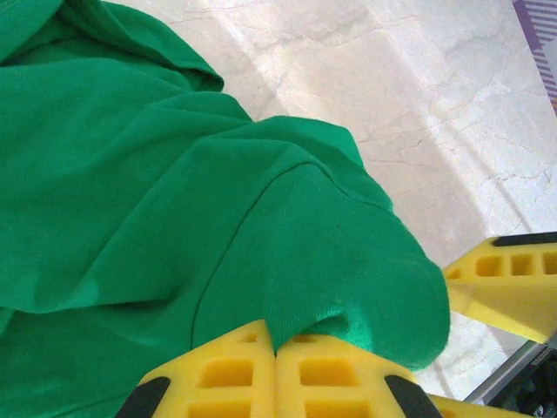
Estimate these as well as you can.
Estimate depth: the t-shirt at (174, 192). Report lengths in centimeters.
16.0 cm.

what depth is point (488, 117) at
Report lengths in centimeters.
42.0 cm.

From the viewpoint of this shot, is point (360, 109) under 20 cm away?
No.

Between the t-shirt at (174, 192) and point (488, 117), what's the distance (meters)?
0.421 m.

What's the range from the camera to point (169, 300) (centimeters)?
16.5 cm.

